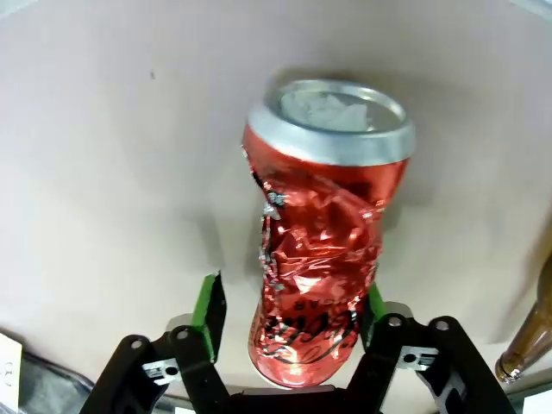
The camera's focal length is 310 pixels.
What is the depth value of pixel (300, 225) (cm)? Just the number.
9.1
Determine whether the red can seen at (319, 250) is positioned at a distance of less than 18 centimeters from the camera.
Yes
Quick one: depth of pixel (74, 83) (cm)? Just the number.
9.7
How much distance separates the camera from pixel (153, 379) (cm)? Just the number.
9.1
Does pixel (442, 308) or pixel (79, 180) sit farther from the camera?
pixel (442, 308)
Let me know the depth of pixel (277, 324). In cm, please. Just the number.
11.4
